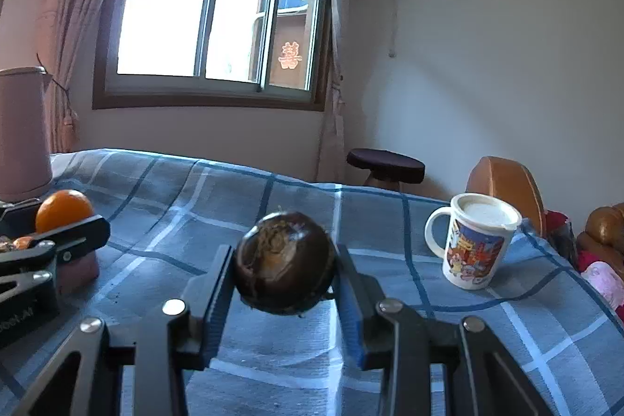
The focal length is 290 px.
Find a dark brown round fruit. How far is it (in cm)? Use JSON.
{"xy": [284, 261], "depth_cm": 9.9}
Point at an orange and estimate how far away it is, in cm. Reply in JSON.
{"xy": [64, 208], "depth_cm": 12.4}
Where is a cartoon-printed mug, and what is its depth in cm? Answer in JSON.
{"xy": [484, 223], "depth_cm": 24.7}
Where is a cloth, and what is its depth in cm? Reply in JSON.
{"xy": [279, 398], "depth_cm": 14.9}
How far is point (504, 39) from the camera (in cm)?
156.0
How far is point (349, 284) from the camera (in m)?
0.088
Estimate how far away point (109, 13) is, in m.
0.922
